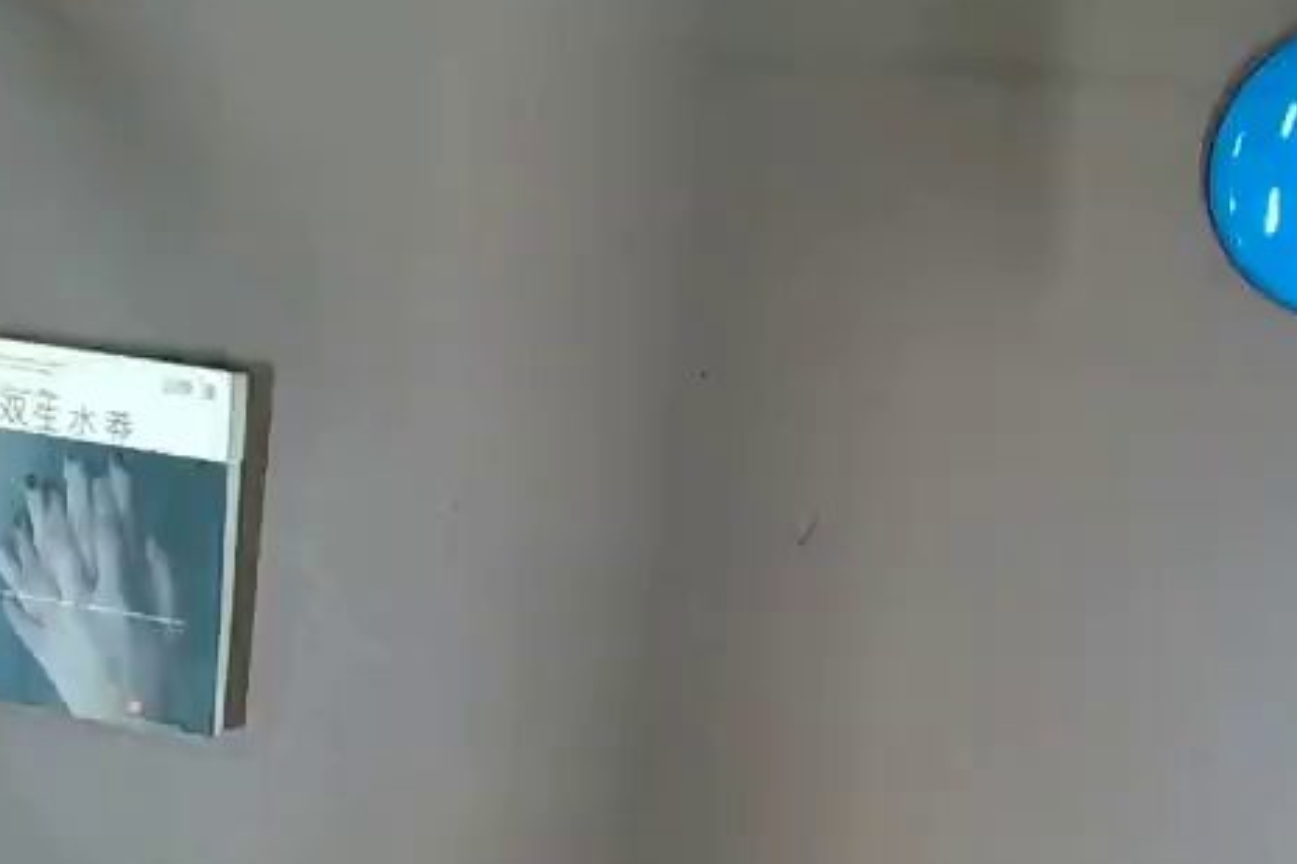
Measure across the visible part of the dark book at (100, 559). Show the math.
Real size ≈ 21.2 cm
Edge pixels: (95, 719), (108, 353)
Size in the image = sqrt((108 - 95)^2 + (719 - 353)^2) = 366 px
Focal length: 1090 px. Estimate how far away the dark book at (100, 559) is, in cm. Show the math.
Distance = focal length * real size / size in the image = 1090 * 21.2 / 366 = 63.1 cm
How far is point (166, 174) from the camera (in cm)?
59.1
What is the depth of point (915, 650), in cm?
57.3
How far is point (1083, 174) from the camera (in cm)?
53.3
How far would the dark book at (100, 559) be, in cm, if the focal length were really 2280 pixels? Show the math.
Distance = focal length * real size / size in the image = 2280 * 21.2 / 366 = 132.1 cm
